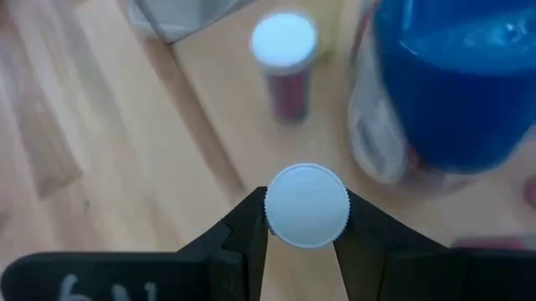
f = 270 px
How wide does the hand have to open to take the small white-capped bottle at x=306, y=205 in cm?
2.5 cm
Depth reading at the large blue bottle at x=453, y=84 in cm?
6.8 cm
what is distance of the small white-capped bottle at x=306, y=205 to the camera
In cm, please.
8.0 cm
